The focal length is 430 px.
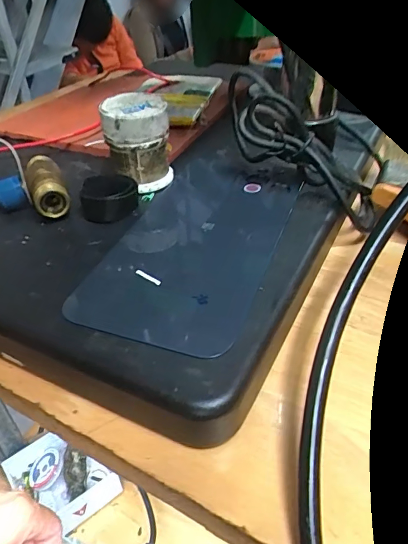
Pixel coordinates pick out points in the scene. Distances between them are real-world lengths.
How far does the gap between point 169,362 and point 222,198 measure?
12.0 cm

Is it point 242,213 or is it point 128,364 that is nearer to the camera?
point 128,364

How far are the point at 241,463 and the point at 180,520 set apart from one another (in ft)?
1.39

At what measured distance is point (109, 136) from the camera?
0.713ft

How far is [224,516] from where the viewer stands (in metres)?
0.13

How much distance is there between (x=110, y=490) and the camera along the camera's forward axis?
0.51 meters

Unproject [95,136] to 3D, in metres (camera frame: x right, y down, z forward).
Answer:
(-0.070, -0.087, 0.277)

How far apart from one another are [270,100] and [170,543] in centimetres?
47.7

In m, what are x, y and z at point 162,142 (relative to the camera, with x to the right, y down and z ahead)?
(-0.021, -0.067, 0.221)

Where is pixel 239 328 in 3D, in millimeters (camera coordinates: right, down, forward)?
(13, 20, 154)

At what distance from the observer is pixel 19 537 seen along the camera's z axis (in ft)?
0.99

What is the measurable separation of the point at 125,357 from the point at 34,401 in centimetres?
4.4

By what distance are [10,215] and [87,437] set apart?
5.15 inches

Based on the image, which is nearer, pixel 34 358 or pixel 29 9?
pixel 34 358

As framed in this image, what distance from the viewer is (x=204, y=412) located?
134 mm

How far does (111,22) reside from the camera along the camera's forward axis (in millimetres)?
1680

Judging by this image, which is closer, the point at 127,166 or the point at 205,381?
the point at 205,381

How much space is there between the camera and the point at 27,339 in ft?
0.53

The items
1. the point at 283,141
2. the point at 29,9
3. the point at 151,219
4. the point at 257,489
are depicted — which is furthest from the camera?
the point at 29,9

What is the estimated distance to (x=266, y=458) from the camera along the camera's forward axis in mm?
140

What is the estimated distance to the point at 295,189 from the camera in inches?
8.79

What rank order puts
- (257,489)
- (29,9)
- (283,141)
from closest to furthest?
(257,489) → (283,141) → (29,9)

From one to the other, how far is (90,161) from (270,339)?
6.92 inches
